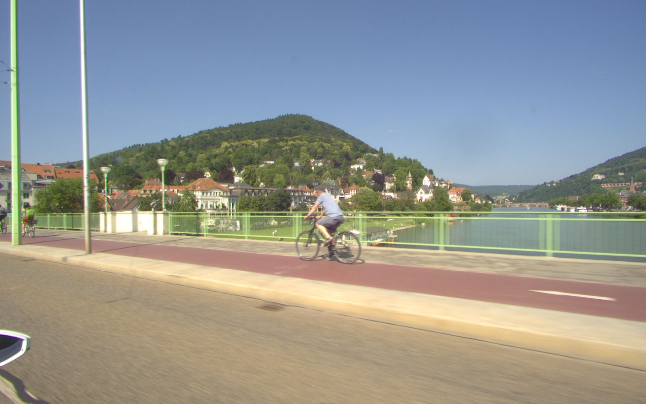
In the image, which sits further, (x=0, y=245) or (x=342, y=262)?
(x=0, y=245)

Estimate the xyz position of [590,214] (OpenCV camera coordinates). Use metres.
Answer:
(6.03, 0.15, 7.45)

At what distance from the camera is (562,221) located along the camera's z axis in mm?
7751

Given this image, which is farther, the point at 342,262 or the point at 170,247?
the point at 170,247

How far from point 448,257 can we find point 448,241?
101cm

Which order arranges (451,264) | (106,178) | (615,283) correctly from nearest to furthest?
(615,283) → (451,264) → (106,178)

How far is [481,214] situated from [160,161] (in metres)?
14.0

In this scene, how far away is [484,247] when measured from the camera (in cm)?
857

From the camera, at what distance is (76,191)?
2914 inches

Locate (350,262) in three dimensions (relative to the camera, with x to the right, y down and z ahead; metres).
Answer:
(0.60, 1.17, 7.38)

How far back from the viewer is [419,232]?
376 inches

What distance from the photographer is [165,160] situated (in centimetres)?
1567

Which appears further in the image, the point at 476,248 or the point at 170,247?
the point at 170,247

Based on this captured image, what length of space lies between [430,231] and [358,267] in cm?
317

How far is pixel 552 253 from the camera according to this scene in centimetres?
786

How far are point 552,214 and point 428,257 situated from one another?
304 centimetres

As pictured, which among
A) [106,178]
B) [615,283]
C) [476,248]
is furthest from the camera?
[106,178]

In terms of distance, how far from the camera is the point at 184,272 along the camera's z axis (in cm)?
708

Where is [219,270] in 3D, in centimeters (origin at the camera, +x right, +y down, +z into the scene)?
(-226, 130, 720)

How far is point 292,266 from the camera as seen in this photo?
24.6ft

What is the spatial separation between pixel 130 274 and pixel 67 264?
3063mm

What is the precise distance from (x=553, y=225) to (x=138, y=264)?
10019mm

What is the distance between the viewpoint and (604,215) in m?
7.33
